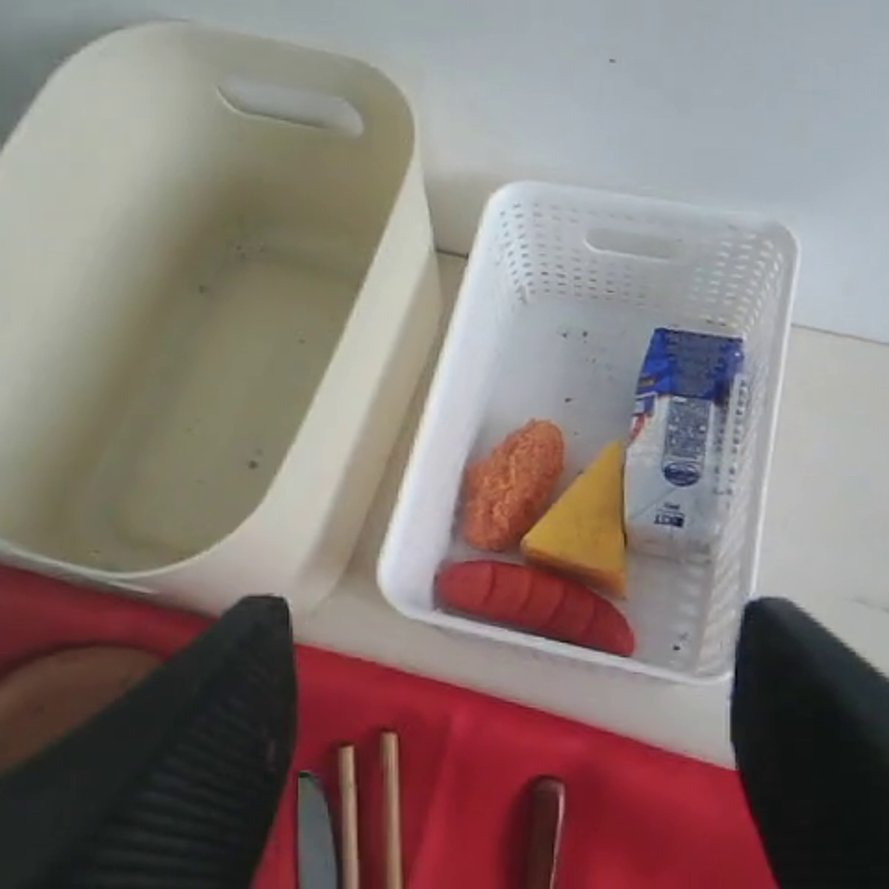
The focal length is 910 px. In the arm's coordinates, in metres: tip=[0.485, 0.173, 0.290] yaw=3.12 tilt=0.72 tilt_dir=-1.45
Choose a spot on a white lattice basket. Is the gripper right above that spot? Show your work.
White lattice basket: pixel (575, 273)
Where the gripper would land: (584, 723)
Offset right in the picture ≈ -0.001 m
Offset up in the picture ≈ 0.226 m
Picture right, in the arm's axes = (cos(yaw), sin(yaw)) = (cos(3.12), sin(3.12)) = (-1.000, 0.022)
Picture up, in the arm's axes = (-sin(yaw), cos(yaw)) = (-0.022, -1.000)
Move = offset right * picture right + offset up * picture up = -0.001 * (-1.000, 0.022) + 0.226 * (-0.022, -1.000) = (-0.004, -0.226) m
Target = tip + move = (0.485, 0.173) + (-0.004, -0.226) = (0.481, -0.053) m
Length of the move = sqrt((-0.004)^2 + (-0.226)^2) = 0.226 m
Lined up (within 0.02 m)? 0.226 >= 0.02, so no
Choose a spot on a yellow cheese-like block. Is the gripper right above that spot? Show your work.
Yellow cheese-like block: pixel (578, 538)
Where the gripper would land: (584, 723)
Offset right in the picture ≈ -0.001 m
Offset up in the picture ≈ 0.080 m
Picture right, in the arm's axes = (cos(yaw), sin(yaw)) = (cos(3.12), sin(3.12)) = (-1.000, 0.022)
Picture up, in the arm's axes = (-sin(yaw), cos(yaw)) = (-0.022, -1.000)
Move = offset right * picture right + offset up * picture up = -0.001 * (-1.000, 0.022) + 0.080 * (-0.022, -1.000) = (-0.001, -0.080) m
Target = tip + move = (0.485, 0.173) + (-0.001, -0.080) = (0.484, 0.093) m
Length of the move = sqrt((-0.001)^2 + (-0.080)^2) = 0.080 m
Lined up (within 0.02 m)? 0.080 >= 0.02, so no
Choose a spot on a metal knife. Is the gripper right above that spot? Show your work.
Metal knife: pixel (315, 828)
Where the gripper would land: (584, 723)
Offset right in the picture ≈ -0.120 m
Offset up in the picture ≈ -0.045 m
Picture right, in the arm's axes = (cos(yaw), sin(yaw)) = (cos(3.12), sin(3.12)) = (-1.000, 0.022)
Picture up, in the arm's axes = (-sin(yaw), cos(yaw)) = (-0.022, -1.000)
Move = offset right * picture right + offset up * picture up = -0.120 * (-1.000, 0.022) + (-0.045) * (-0.022, -1.000) = (0.121, 0.042) m
Target = tip + move = (0.485, 0.173) + (0.121, 0.042) = (0.606, 0.215) m
Length of the move = sqrt(0.121^2 + 0.042^2) = 0.128 m
Lined up (within 0.02 m)? 0.128 >= 0.02, so no
